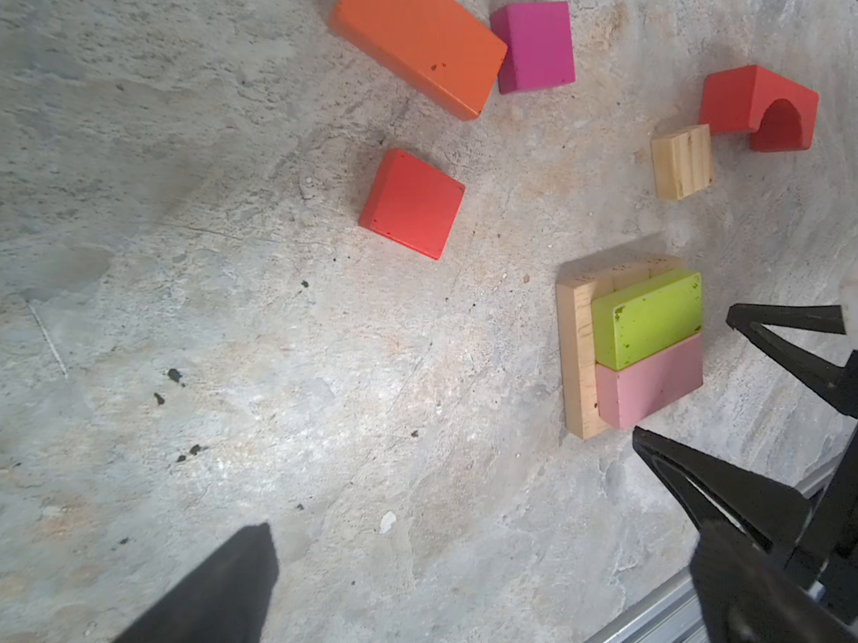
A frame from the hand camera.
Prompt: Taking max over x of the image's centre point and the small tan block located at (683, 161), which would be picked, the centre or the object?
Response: the object

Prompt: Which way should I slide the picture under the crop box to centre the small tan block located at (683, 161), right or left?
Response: left

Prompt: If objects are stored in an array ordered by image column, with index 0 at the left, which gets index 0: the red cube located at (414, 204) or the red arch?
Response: the red cube

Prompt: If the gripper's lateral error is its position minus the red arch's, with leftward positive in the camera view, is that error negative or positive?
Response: positive

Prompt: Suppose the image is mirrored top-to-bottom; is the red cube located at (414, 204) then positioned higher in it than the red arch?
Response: yes

